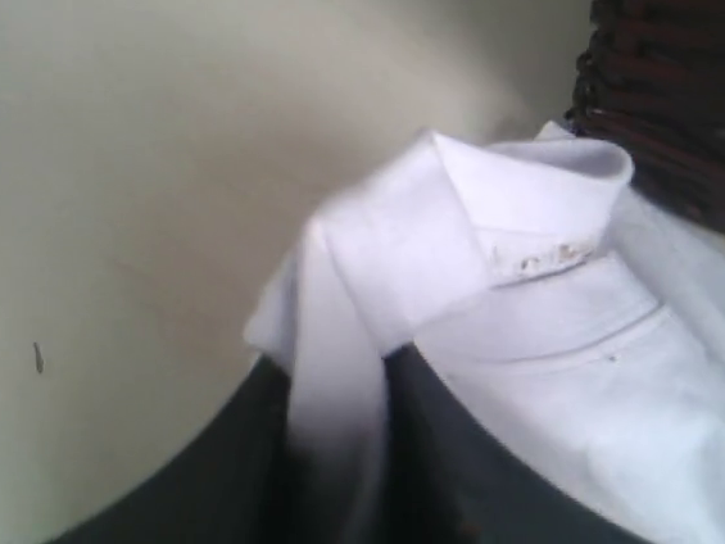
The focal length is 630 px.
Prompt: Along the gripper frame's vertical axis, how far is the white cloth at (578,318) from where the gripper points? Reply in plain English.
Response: It's 30 millimetres down in the gripper's frame.

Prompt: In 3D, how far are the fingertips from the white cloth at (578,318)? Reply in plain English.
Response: 112 millimetres in a straight line.

